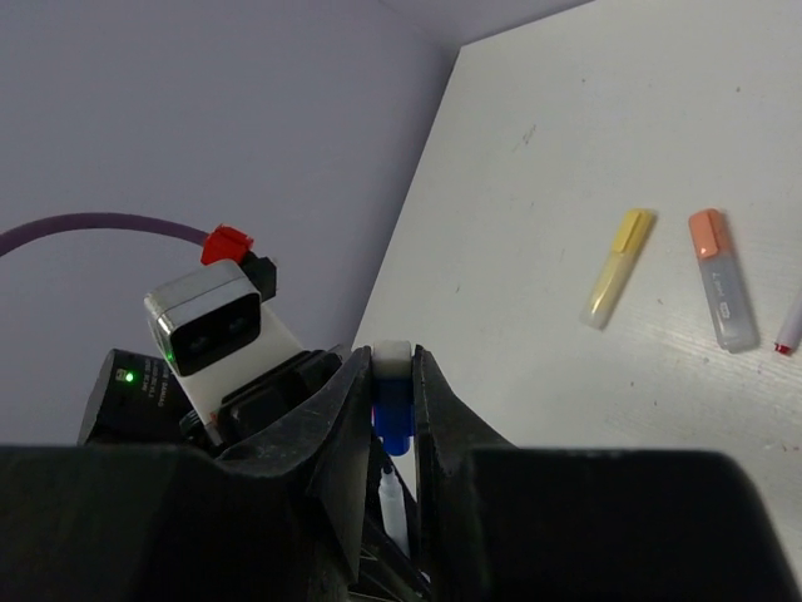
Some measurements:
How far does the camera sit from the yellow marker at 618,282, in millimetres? Maybe 459 millimetres.
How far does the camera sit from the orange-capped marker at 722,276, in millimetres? Maybe 379 millimetres.
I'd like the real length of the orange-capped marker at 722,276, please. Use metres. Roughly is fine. I make the orange-capped marker at 722,276 about 0.12 metres.
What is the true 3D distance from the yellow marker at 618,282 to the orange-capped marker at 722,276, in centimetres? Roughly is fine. Roughly 9 centimetres in a straight line.
